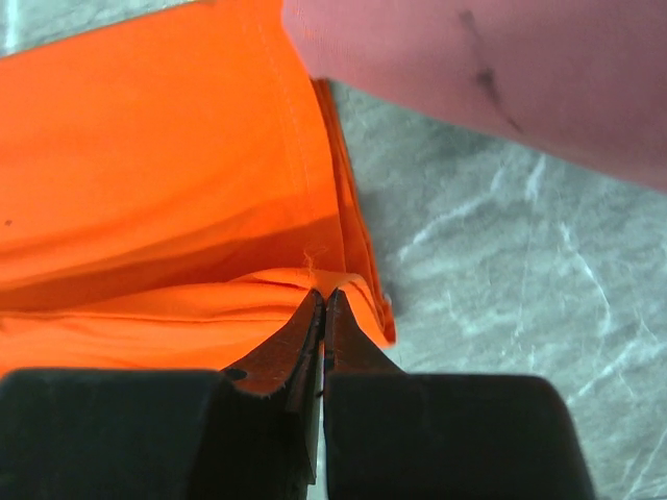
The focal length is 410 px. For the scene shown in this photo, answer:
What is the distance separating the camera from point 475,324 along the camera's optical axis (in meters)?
0.226

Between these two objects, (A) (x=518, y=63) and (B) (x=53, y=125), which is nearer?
(A) (x=518, y=63)

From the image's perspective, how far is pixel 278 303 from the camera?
0.654 ft

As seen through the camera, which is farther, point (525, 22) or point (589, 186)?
point (589, 186)

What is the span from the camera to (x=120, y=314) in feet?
0.697

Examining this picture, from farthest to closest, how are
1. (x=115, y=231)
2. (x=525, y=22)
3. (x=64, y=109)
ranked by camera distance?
(x=115, y=231), (x=64, y=109), (x=525, y=22)

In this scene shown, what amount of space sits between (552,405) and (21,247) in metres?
0.249

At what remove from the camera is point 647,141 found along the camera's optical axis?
3.60 inches

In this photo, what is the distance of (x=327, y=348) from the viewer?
91 mm

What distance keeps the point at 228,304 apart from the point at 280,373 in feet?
0.441

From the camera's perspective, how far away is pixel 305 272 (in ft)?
0.638

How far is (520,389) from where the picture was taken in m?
0.033

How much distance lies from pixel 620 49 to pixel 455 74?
33 mm

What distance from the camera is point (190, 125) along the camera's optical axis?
167mm

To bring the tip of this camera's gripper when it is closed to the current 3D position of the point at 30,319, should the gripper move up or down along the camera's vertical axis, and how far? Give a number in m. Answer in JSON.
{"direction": "down", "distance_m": 0.020}

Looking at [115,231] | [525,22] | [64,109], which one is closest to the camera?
[525,22]

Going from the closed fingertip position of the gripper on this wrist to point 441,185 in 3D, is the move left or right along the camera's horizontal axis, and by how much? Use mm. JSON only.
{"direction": "right", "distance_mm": 49}

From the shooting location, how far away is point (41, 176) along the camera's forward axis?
0.600 feet

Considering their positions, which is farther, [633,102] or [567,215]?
[567,215]

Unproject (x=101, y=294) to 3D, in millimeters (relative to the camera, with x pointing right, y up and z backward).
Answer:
(-128, -25, -216)

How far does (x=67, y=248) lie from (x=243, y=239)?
0.091 meters

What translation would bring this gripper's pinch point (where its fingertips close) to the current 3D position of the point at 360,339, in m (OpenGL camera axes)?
(0.010, -0.003, 0.052)

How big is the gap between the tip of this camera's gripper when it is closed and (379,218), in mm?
56

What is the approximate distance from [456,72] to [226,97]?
0.099 meters

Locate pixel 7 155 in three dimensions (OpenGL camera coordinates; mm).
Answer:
(-146, 40, -177)

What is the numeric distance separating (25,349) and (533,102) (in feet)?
0.919

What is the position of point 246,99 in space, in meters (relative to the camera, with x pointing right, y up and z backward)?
(-0.037, 0.058, -0.160)
